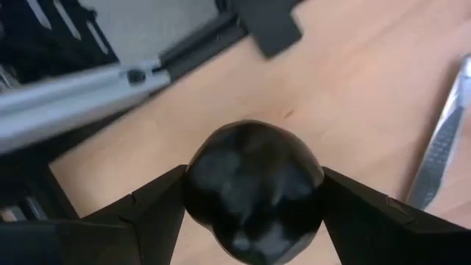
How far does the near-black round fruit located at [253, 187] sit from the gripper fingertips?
around 3.1 cm
